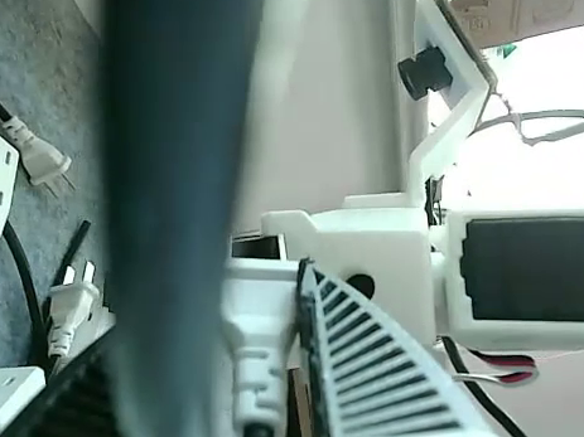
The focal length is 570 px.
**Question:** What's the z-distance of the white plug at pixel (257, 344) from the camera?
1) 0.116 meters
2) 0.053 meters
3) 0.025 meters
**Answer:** 1

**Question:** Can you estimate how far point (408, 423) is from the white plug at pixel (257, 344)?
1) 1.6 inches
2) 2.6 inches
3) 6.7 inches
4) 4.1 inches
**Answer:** 1

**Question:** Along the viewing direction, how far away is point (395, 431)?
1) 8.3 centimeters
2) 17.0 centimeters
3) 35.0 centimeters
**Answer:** 1

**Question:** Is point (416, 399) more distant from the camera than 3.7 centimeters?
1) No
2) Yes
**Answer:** 2

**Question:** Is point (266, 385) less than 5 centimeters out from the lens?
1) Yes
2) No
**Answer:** 2

